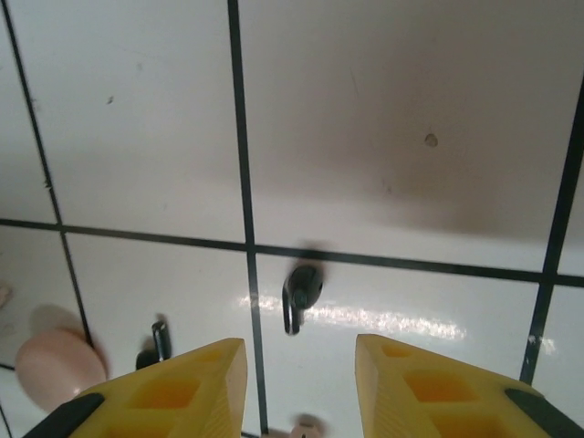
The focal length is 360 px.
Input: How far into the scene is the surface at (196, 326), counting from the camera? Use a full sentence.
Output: The z-distance from the camera to the surface at (196, 326) is 0.163 m.
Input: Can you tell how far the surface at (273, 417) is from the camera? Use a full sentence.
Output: From the lens, the surface at (273, 417) is about 0.166 m away.
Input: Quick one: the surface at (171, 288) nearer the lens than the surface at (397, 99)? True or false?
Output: False
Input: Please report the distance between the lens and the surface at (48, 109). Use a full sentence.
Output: The distance from the camera to the surface at (48, 109) is 0.151 m.
